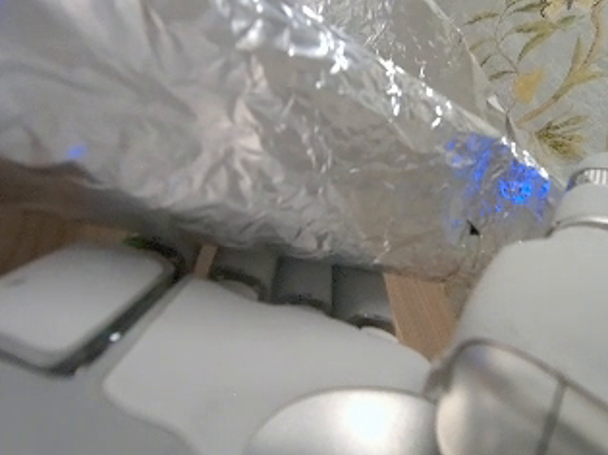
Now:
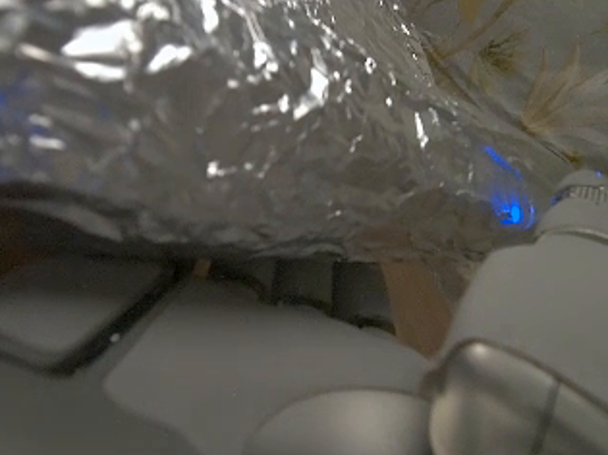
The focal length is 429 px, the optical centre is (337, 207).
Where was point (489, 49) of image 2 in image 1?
[546, 130]
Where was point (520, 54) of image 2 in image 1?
[581, 139]
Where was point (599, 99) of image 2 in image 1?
out of view
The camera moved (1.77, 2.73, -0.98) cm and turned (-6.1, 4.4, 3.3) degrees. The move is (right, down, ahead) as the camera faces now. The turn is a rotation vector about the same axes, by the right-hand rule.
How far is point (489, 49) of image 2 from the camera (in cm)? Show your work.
Same point in image 1: (546, 130)
Lens distortion: small, but non-square pixels can throw off triangulation
Depth by eye ≈ 51.9 cm
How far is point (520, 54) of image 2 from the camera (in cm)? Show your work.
Same point in image 1: (581, 139)
Lens distortion: small, but non-square pixels can throw off triangulation
Depth by eye ≈ 49.2 cm
